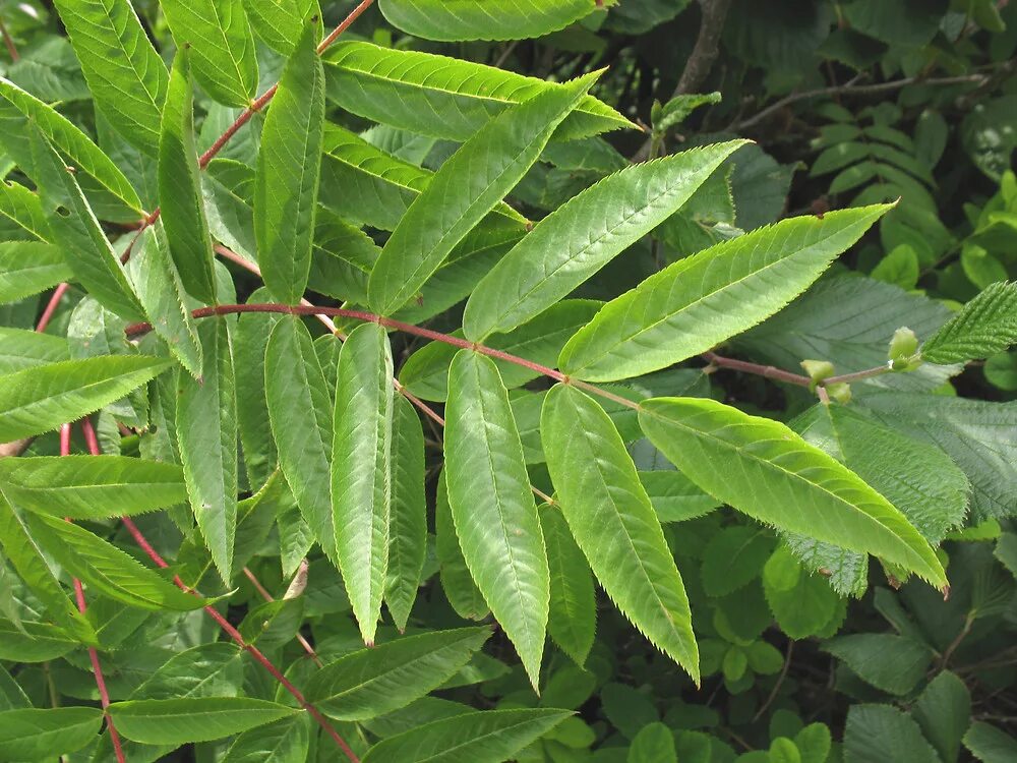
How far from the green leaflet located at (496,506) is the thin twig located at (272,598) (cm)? 11.7
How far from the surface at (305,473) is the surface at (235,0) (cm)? 8.7
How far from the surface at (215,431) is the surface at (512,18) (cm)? 9.3
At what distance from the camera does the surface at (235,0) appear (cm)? 24.0
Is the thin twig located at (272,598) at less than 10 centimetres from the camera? No.
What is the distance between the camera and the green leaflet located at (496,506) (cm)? 22.9
